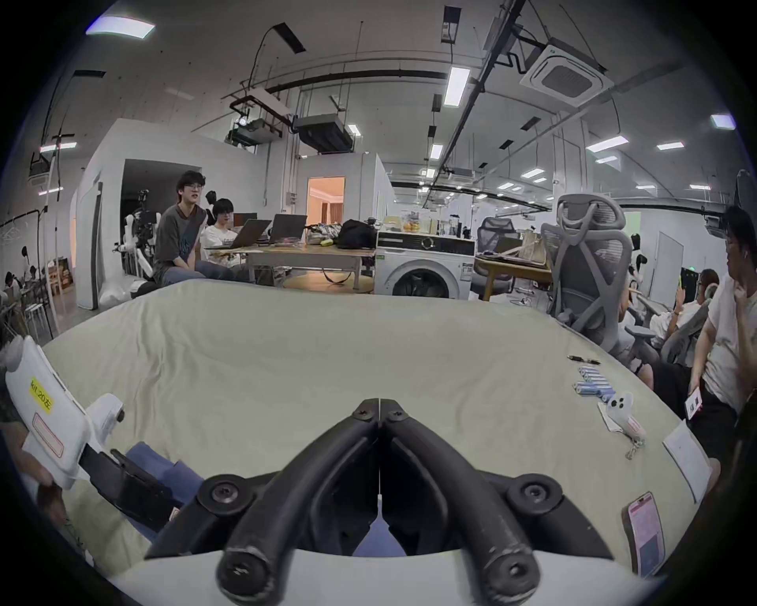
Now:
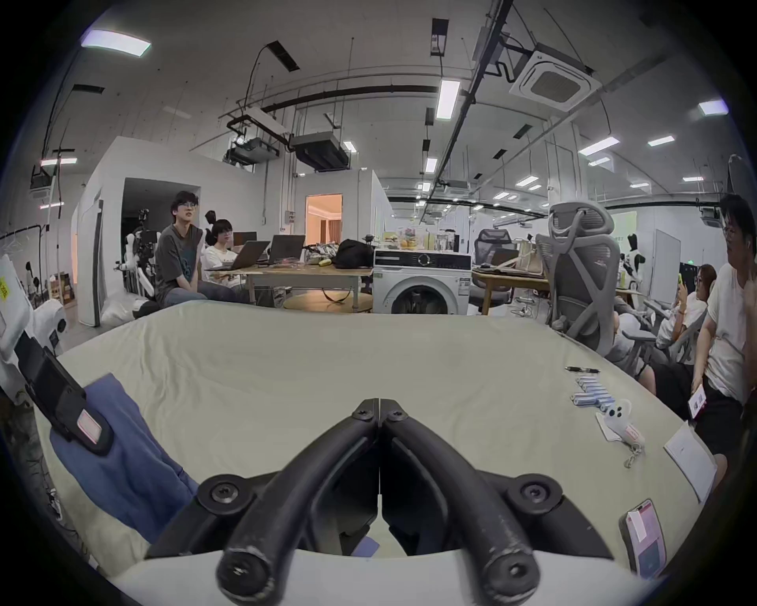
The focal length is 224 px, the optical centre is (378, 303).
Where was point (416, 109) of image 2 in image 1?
[424, 95]
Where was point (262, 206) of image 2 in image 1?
[263, 188]
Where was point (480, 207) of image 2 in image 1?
[484, 196]
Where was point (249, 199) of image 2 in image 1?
[250, 180]
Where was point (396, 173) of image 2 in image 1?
[400, 158]
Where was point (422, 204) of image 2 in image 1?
[425, 190]
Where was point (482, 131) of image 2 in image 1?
[490, 121]
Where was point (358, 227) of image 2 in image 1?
[360, 211]
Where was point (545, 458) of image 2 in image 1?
[550, 444]
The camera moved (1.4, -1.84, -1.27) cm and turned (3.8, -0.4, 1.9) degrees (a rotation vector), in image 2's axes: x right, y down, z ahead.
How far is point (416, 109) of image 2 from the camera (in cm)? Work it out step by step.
Match in image 1: (424, 95)
Lens distortion: too large to triangulate
Depth ~ 493.4 cm
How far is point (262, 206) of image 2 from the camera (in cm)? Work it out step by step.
Match in image 1: (263, 188)
Lens distortion: too large to triangulate
Depth ~ 531.2 cm
